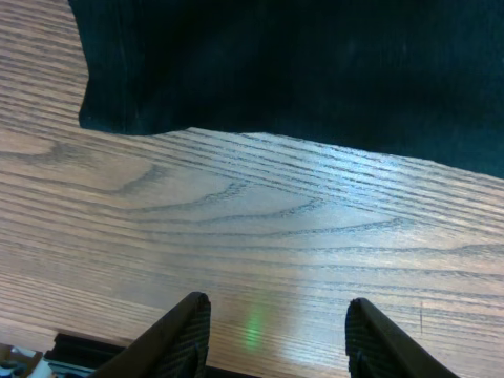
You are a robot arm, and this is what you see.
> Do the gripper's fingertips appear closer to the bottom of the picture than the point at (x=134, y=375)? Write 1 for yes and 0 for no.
0.
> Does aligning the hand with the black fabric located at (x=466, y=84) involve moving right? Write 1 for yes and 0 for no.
1
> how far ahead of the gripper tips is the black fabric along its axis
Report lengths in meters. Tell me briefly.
0.02 meters in the pointing direction.
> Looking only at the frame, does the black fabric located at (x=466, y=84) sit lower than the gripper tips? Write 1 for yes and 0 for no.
0.
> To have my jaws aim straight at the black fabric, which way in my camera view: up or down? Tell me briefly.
Shift up, then it points at the black fabric.
